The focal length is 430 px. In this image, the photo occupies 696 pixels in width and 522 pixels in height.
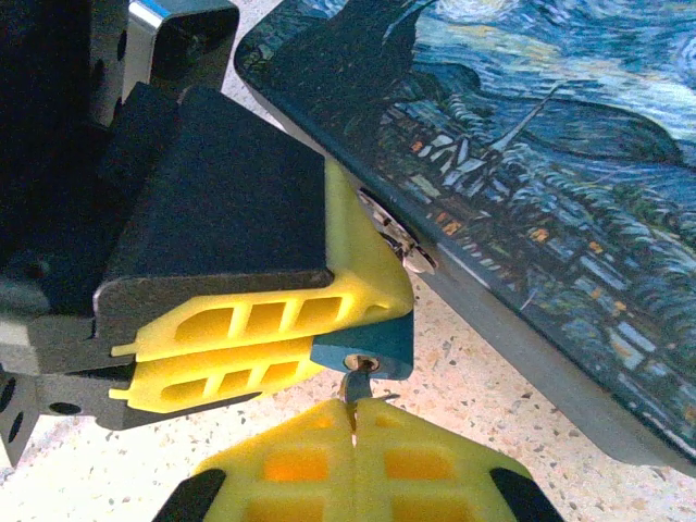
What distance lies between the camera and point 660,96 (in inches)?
3.41

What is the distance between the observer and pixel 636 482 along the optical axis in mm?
122

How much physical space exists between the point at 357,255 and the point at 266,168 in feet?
0.081

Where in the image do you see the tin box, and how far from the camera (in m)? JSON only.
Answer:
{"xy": [566, 131], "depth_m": 0.091}

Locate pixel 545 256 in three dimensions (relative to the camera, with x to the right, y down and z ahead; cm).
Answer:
(3.8, -0.2, 8.2)

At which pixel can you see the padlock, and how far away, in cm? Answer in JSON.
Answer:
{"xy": [378, 338], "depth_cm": 9.8}

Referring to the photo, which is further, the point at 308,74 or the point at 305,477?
the point at 308,74

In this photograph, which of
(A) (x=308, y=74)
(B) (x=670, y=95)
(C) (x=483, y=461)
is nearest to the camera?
(C) (x=483, y=461)

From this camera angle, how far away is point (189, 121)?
81mm

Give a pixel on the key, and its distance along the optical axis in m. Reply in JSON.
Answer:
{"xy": [352, 387], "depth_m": 0.096}

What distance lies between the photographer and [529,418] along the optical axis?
0.138 metres

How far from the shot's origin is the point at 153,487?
173 millimetres

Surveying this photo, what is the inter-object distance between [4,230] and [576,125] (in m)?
0.105

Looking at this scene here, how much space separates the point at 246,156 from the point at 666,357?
8.2 centimetres

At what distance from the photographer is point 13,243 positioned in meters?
0.060

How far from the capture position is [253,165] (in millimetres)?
82

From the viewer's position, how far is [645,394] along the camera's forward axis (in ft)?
0.226

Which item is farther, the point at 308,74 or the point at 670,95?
the point at 308,74

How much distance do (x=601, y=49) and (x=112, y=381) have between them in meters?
0.125

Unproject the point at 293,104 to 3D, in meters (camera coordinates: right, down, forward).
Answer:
(-0.016, -0.046, 0.122)
